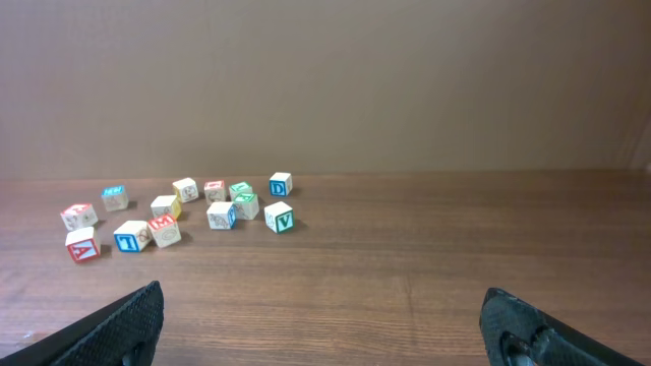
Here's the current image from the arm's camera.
<question>From the camera, which is not to the right of the other, the blue-edged cube located at (281,186) or the red-and-white block located at (82,242)?
A) the blue-edged cube
B) the red-and-white block</question>
<answer>B</answer>
<question>If someone behind the camera can't find the red-and-white block located at (82,242), should I say check to the left or right of the blue-edged cube located at (281,186)?
A) left
B) right</question>
<answer>A</answer>
<question>If y coordinates were measured upward from the bottom edge of the photo, which of the red-and-white block located at (82,242) or the blue-edged cube located at (281,186) would have the smaller y?
A) the red-and-white block
B) the blue-edged cube</question>
<answer>A</answer>
<question>Which side of the pale whitish block located at (77,217) is the inner side, facing the green-faced cube located at (279,212), in the image, right or left?
A) left
B) right</question>
<answer>B</answer>
